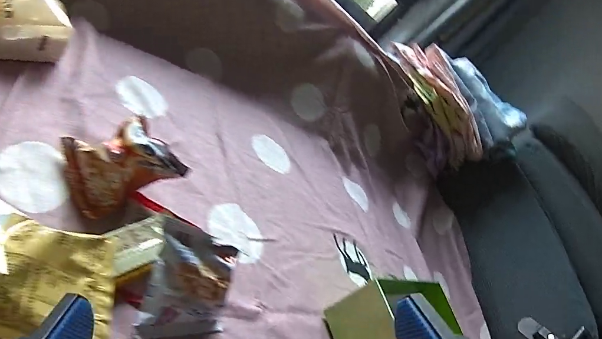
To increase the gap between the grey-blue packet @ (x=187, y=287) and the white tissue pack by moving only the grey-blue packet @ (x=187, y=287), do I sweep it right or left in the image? right
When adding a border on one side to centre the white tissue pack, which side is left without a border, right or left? right
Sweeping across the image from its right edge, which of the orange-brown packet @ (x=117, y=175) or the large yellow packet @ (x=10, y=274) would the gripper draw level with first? the orange-brown packet
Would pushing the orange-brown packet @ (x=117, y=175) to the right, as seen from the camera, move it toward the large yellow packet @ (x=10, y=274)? no
